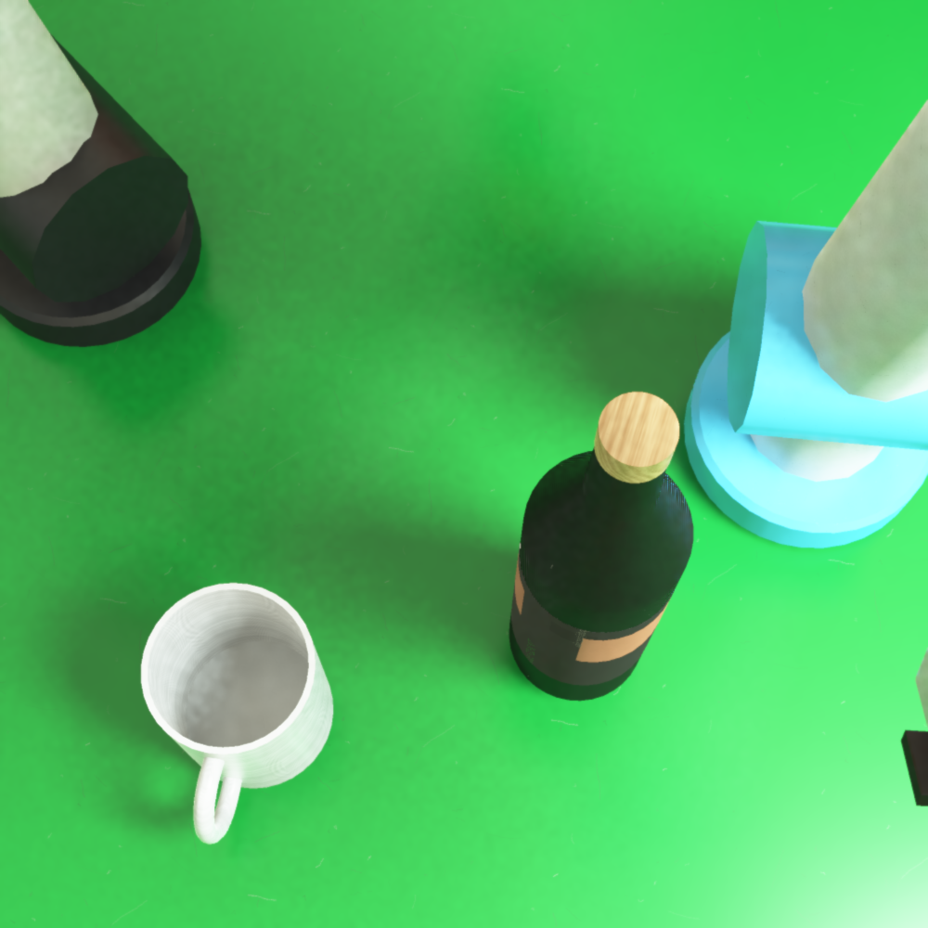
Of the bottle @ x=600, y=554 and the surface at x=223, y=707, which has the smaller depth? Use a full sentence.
Comparing the bottle @ x=600, y=554 with the surface at x=223, y=707, the nearer to the camera is the bottle @ x=600, y=554.
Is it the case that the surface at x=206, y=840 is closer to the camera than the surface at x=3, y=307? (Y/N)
Y
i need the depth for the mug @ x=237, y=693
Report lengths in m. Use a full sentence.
The range from the camera to the mug @ x=237, y=693 is 0.789m.
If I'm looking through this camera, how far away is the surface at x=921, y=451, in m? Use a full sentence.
Looking through the camera, the surface at x=921, y=451 is about 0.810m away.
